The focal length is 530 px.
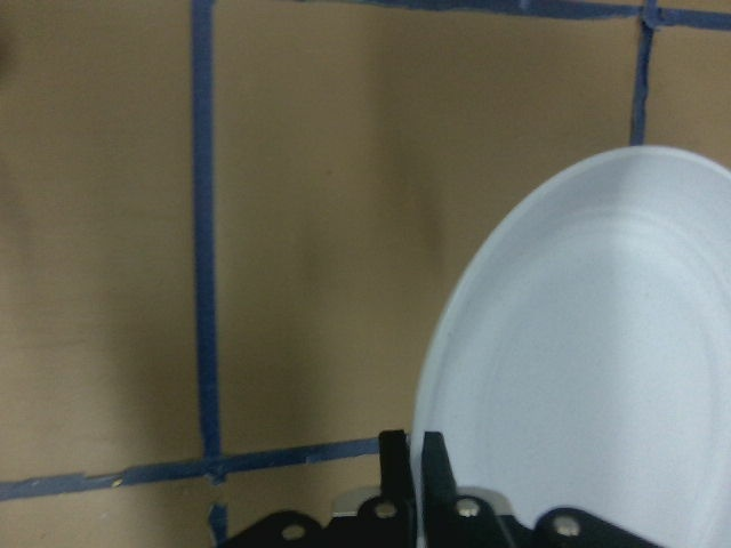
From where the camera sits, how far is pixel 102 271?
25.8cm

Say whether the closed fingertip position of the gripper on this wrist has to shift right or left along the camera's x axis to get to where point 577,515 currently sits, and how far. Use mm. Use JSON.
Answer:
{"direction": "right", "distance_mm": 30}

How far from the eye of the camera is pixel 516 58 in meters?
0.289

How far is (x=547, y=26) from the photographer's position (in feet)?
0.952

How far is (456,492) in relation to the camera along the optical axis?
0.121 meters

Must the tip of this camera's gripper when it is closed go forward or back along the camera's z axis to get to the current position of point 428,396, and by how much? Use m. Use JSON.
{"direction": "forward", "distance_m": 0.020}

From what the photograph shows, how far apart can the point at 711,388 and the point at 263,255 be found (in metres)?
0.210

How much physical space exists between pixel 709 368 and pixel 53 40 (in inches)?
12.46

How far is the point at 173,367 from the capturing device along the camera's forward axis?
27.2cm

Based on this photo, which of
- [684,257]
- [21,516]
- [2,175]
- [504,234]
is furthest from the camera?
[21,516]

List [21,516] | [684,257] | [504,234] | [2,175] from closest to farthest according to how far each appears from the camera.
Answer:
[504,234], [684,257], [2,175], [21,516]

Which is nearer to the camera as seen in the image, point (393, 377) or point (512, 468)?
point (512, 468)

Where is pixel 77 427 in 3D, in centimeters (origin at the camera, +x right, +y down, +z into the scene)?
(-14.6, 7.6, 26.5)

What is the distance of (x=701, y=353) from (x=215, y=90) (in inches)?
9.62

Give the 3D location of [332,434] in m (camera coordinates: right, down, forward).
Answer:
(-0.020, 0.089, 0.296)

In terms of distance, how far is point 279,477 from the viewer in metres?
0.292

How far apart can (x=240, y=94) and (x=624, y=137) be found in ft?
0.718

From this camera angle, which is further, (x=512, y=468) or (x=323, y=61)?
(x=323, y=61)

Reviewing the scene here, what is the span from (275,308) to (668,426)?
7.39 inches

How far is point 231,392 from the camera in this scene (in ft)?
0.919

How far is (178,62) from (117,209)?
0.251ft

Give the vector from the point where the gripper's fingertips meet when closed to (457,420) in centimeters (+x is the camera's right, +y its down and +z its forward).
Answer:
(1.9, -0.6, 2.7)

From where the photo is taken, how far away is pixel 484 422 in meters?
0.193

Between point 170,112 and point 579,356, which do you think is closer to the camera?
point 579,356

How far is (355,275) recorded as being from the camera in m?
0.286

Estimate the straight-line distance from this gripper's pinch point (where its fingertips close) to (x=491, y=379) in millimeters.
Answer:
49

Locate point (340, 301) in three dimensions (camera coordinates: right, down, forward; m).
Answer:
(-0.015, 0.014, 0.287)
